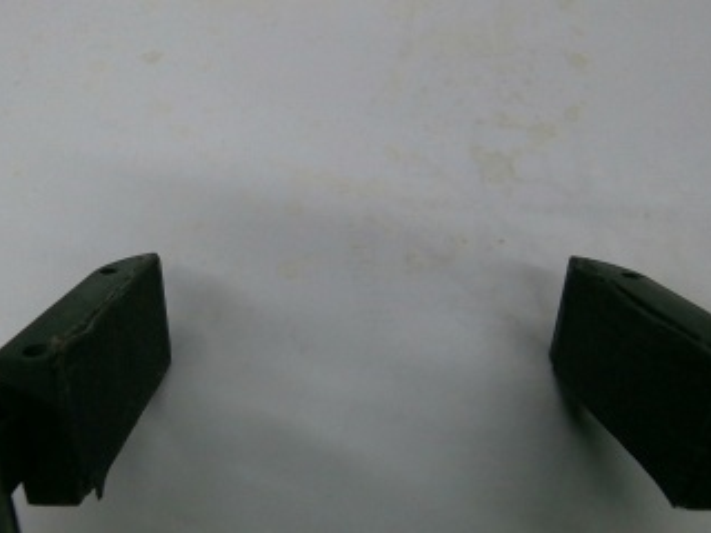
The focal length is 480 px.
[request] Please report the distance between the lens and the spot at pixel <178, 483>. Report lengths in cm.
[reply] 9.2
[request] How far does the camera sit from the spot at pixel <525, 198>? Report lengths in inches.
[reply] 5.1
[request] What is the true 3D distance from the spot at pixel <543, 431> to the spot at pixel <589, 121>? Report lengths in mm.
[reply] 91
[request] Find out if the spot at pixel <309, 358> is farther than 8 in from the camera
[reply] no
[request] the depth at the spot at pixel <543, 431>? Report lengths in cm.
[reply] 10.3
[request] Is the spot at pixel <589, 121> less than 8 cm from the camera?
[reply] no
